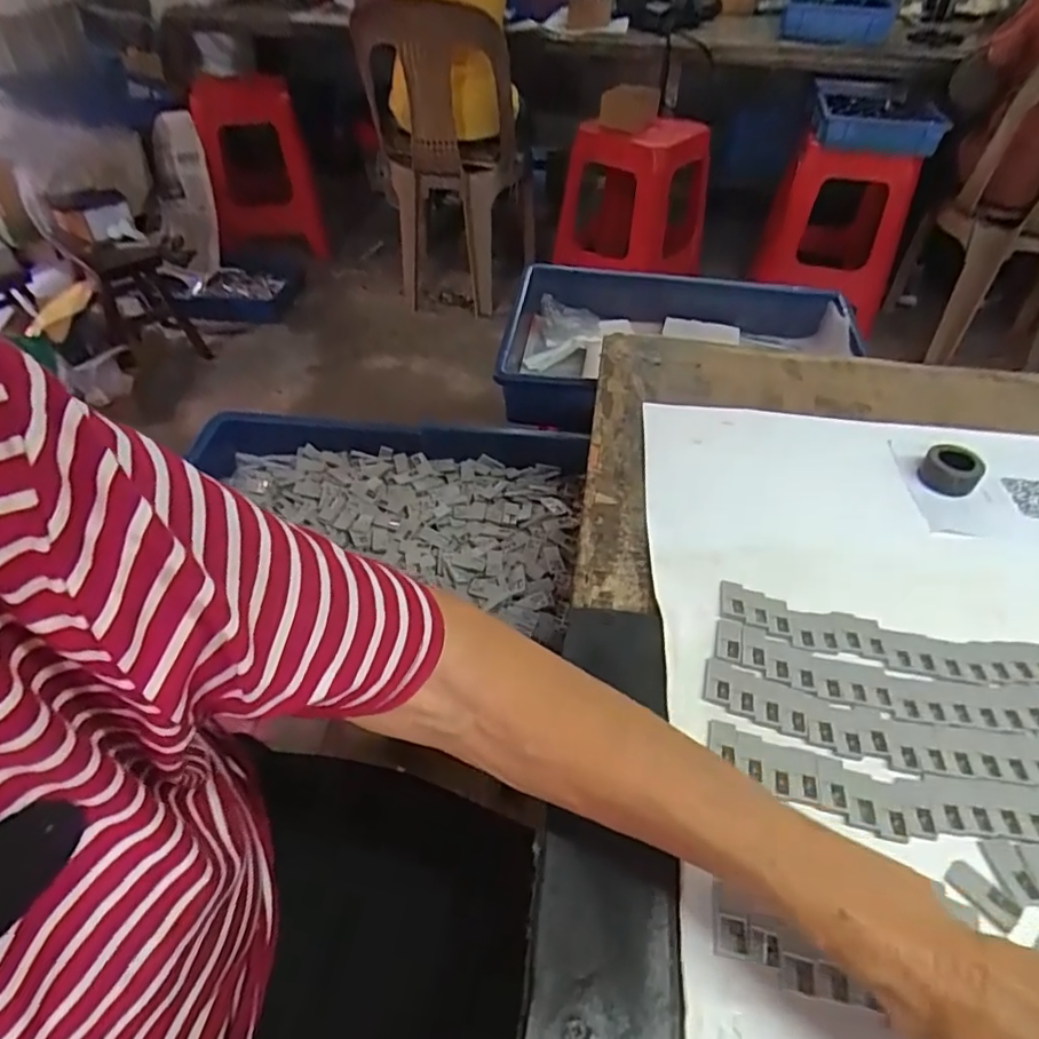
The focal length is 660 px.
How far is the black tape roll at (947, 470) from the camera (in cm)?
48.3
